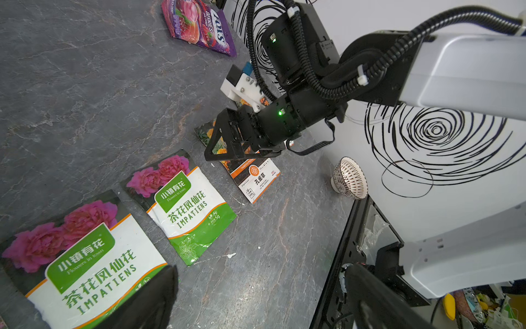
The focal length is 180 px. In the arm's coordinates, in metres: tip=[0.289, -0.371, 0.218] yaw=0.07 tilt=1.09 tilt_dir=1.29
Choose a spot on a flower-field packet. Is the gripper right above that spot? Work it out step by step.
Flower-field packet: pixel (79, 263)
Where the gripper would land: (175, 276)
Offset right in the image ≈ -0.101 m
Offset up in the image ≈ 0.011 m
Image right, in the arm's axes = (cos(yaw), sin(yaw)) = (cos(0.07), sin(0.07)) = (0.998, 0.070)
Image up, in the arm's axes = (-sin(yaw), cos(yaw)) = (-0.070, 0.998)
Move = offset right × image right + offset up × image up = -0.101 × (0.998, 0.070) + 0.011 × (-0.070, 0.998) = (-0.102, 0.004) m
Target = tip + move = (0.289, -0.371) + (-0.102, 0.004) = (0.187, -0.367) m
Length of the move = √((-0.102)² + 0.004²) = 0.102 m
Lined up (within 0.02 m)? 0.102 ≥ 0.02, so no
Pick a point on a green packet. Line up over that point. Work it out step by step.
Green packet: pixel (170, 187)
Where the gripper would land: (175, 276)
Offset right in the image ≈ -0.031 m
Offset up in the image ≈ 0.110 m
Image right, in the arm's axes = (cos(yaw), sin(yaw)) = (cos(0.07), sin(0.07)) = (0.998, 0.070)
Image up, in the arm's axes = (-sin(yaw), cos(yaw)) = (-0.070, 0.998)
Move = offset right × image right + offset up × image up = -0.031 × (0.998, 0.070) + 0.110 × (-0.070, 0.998) = (-0.039, 0.108) m
Target = tip + move = (0.289, -0.371) + (-0.039, 0.108) = (0.250, -0.263) m
Length of the move = √((-0.039)² + 0.108²) = 0.115 m
Lined up before moving (within 0.02 m)? 0.115 ≥ 0.02, so no
